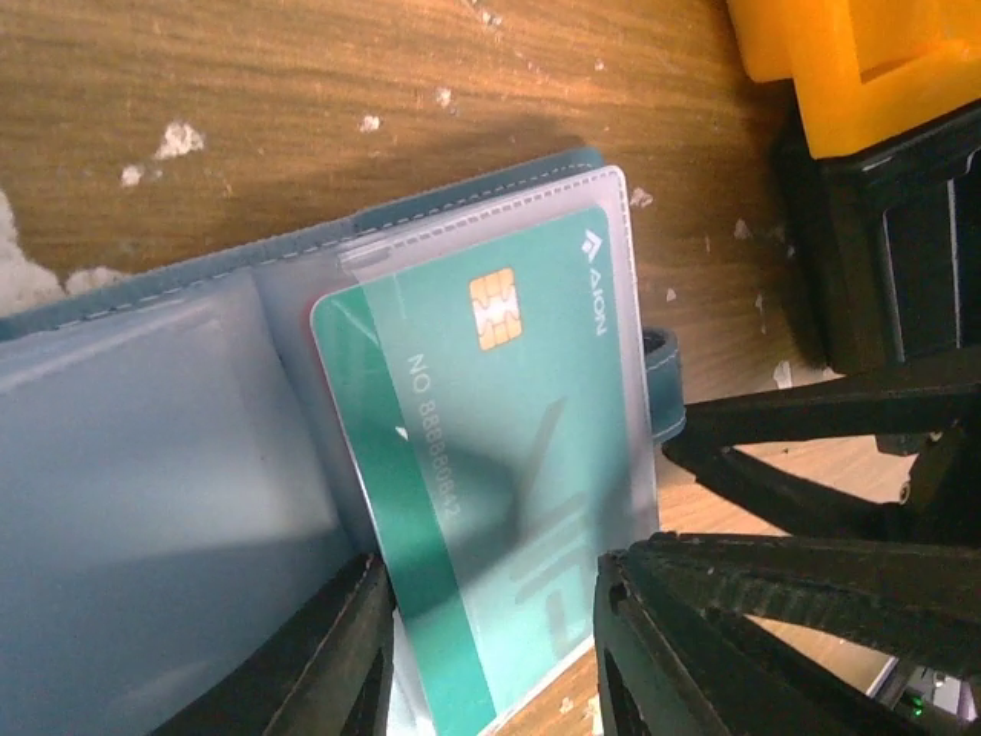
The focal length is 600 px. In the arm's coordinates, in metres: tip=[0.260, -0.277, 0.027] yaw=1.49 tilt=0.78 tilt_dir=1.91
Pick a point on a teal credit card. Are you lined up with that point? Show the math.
Teal credit card: pixel (471, 361)
Where the gripper would land if lowered vertically: (477, 581)
Gap right in the picture ≈ -0.003 m
Gap up in the picture ≈ 0.037 m
Picture right, in the arm's axes = (cos(yaw), sin(yaw)) = (cos(1.49), sin(1.49)) = (0.081, 0.997)
Picture up, in the arm's axes = (-sin(yaw), cos(yaw)) = (-0.997, 0.081)
Move = gap right * picture right + gap up * picture up = -0.003 * (0.081, 0.997) + 0.037 * (-0.997, 0.081) = (-0.037, 0.000) m
New position = tip + move = (0.260, -0.277) + (-0.037, 0.000) = (0.223, -0.277) m
Distance to move = sqrt((-0.037)^2 + 0.000^2) = 0.037 m
Lined up (within 0.02 m)? 0.037 >= 0.02, so no
